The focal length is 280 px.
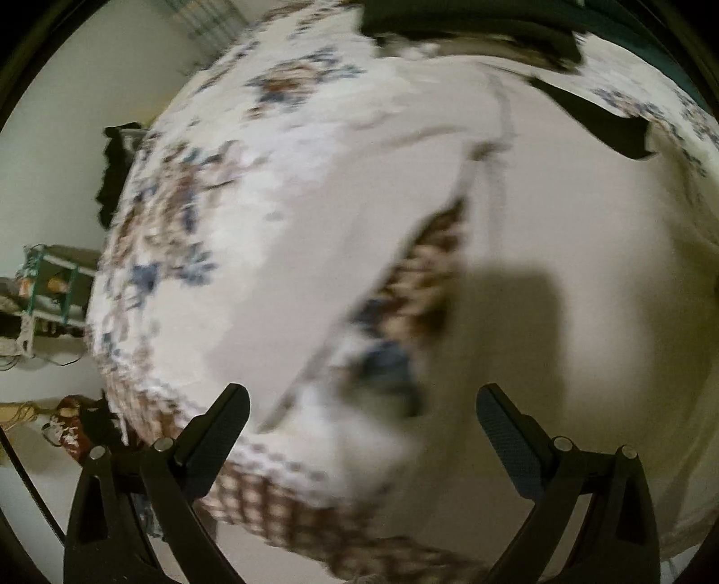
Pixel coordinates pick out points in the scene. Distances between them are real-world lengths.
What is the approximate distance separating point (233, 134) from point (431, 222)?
345 millimetres

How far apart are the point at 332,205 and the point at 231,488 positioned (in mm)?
308

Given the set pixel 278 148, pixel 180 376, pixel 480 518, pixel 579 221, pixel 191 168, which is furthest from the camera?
pixel 191 168

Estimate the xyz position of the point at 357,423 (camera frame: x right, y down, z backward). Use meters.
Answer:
(-0.004, 0.090, -0.195)

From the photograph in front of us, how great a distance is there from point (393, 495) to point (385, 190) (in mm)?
262

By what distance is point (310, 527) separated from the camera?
18.3cm

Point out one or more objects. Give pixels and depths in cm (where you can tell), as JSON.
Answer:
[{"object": "green rack", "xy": [45, 287]}, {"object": "floral bedspread", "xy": [188, 234], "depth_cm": 30.4}, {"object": "beige long-sleeved shirt", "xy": [561, 234], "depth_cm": 18.7}]

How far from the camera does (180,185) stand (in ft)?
1.14

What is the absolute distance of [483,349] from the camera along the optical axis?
0.18m

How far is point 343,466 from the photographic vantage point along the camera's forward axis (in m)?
0.19

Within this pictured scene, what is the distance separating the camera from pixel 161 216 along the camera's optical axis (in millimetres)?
345

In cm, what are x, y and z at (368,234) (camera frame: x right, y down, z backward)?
(0.5, -6.0, -23.6)

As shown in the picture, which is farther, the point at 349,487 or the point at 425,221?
the point at 425,221

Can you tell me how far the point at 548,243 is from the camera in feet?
0.62

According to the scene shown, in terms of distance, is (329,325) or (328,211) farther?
(328,211)

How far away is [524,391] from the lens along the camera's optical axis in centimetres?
16.8

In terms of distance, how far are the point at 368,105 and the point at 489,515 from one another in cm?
44.0

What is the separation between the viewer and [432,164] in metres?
0.24
